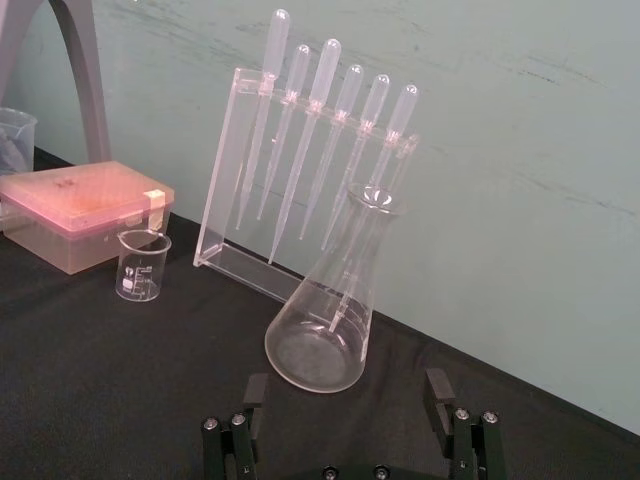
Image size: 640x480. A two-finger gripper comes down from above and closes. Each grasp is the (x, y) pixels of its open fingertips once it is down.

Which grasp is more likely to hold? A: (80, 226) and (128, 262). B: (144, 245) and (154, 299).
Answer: B

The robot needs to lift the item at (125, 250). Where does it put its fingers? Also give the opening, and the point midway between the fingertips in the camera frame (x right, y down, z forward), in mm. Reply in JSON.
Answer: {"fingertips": [[100, 266], [178, 273]], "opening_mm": 61, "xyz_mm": [-154, 20, 329]}

